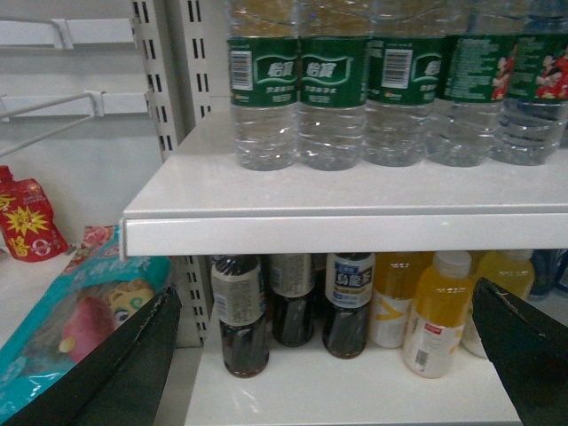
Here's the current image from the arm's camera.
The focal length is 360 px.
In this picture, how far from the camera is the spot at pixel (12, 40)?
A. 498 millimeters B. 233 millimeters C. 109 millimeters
A.
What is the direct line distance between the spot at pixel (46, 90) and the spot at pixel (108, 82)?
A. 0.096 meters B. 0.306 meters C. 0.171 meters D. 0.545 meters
A.
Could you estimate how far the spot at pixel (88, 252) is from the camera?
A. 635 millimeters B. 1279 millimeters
A.
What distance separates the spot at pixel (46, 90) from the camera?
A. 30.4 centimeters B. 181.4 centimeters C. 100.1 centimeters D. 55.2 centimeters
D.
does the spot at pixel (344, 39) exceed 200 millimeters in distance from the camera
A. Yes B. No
A.
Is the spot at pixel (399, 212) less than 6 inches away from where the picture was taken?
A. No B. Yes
A.
